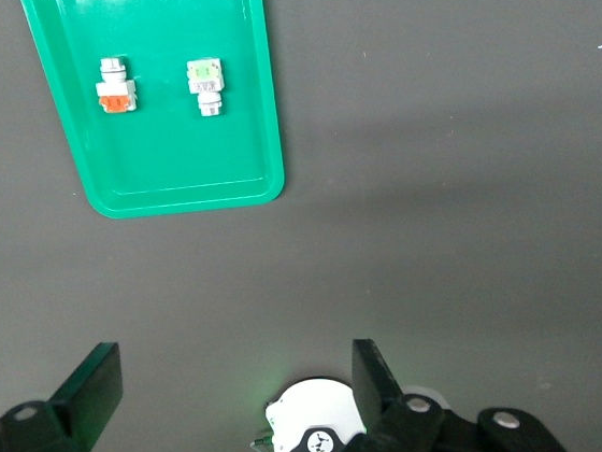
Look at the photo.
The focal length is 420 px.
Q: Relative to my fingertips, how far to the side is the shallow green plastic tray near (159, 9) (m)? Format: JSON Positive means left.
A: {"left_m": 0.111}
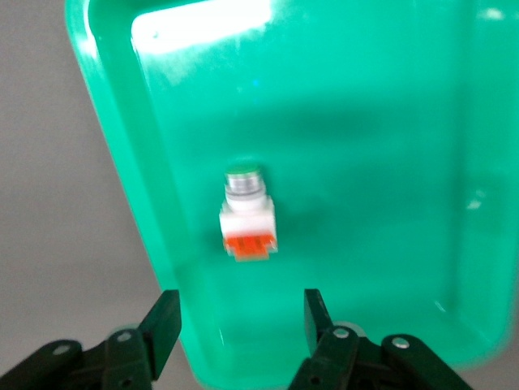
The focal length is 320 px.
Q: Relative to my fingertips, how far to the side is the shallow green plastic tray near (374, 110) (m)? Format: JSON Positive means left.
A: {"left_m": -0.088}
